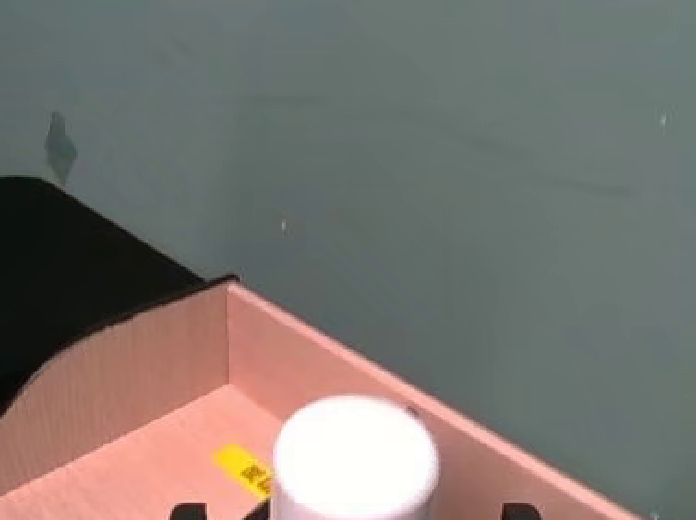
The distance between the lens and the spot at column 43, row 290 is 0.57m.
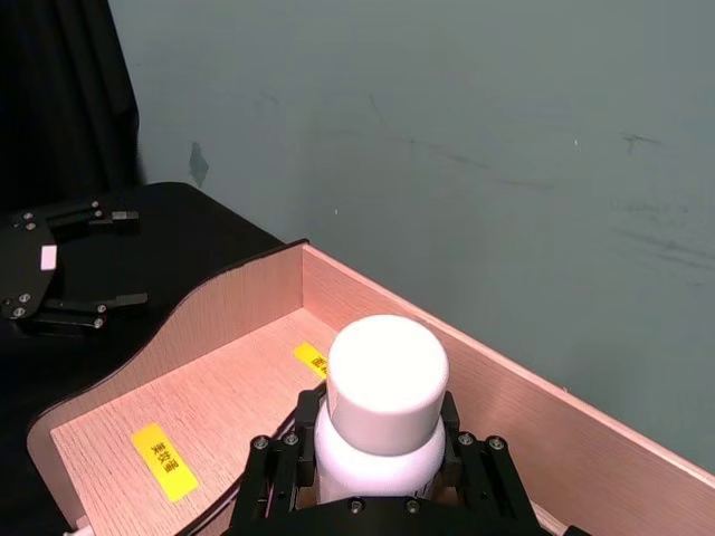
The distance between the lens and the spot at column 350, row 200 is 0.48m.
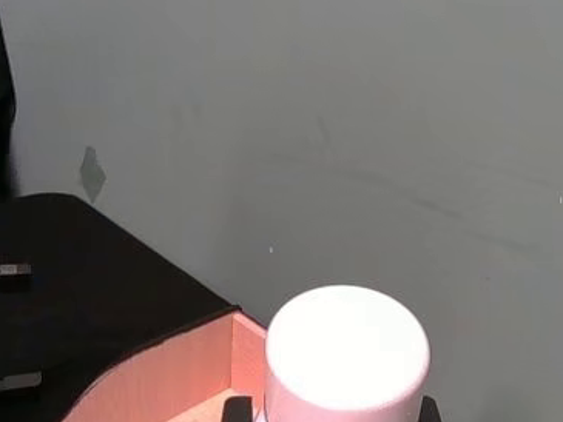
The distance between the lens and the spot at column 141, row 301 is 0.61m.
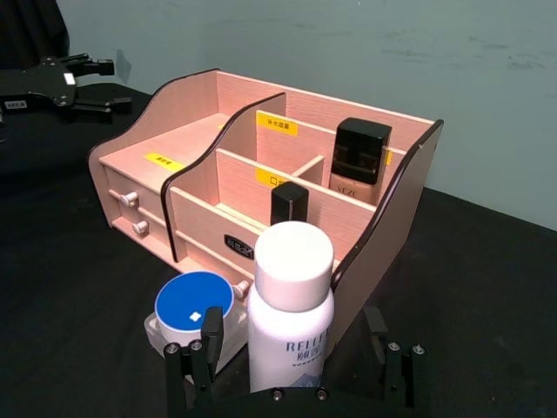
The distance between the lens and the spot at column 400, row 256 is 0.36m.
